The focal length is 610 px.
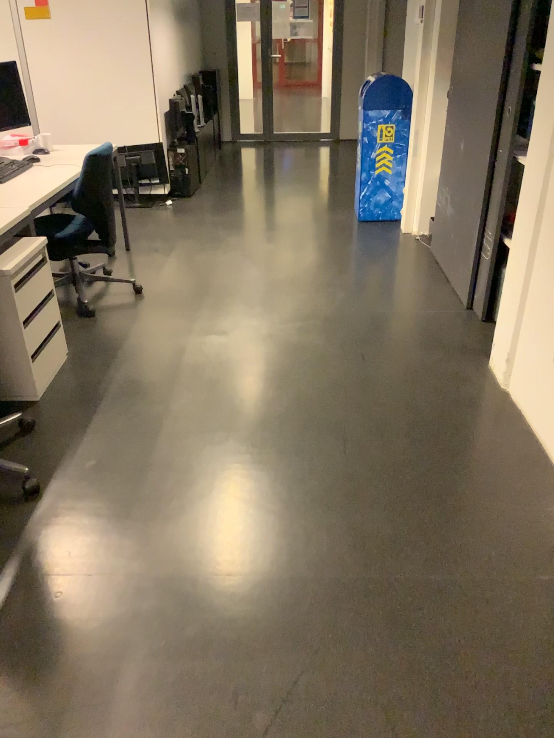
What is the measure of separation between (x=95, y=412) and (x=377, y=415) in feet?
3.94

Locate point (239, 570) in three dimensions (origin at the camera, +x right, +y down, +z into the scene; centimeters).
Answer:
(-11, 63, 185)

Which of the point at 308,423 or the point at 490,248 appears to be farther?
the point at 490,248

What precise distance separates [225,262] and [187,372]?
1486mm

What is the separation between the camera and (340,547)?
1.93 metres

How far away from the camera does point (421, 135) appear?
441 centimetres

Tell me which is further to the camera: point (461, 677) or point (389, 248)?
point (389, 248)

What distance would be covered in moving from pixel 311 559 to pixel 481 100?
102 inches

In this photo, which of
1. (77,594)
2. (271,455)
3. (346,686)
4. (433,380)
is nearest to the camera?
(346,686)

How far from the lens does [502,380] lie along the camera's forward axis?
2.76 metres

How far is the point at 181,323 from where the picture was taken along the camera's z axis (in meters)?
3.40

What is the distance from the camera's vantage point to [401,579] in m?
1.81

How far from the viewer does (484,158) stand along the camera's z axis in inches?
128

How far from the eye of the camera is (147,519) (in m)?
2.05

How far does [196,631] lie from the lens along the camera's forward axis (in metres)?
1.67

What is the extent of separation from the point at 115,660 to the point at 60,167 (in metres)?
2.89

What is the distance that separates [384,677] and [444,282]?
276 centimetres

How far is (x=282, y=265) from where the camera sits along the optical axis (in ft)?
13.6

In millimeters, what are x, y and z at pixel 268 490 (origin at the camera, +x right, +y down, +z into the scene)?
(-26, 458, 2176)

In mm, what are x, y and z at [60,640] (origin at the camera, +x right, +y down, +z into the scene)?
(-578, 750, 1648)

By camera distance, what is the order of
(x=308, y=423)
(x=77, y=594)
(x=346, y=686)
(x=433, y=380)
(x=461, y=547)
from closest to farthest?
1. (x=346, y=686)
2. (x=77, y=594)
3. (x=461, y=547)
4. (x=308, y=423)
5. (x=433, y=380)

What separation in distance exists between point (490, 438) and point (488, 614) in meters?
0.86

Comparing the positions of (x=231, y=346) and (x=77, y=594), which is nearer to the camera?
(x=77, y=594)
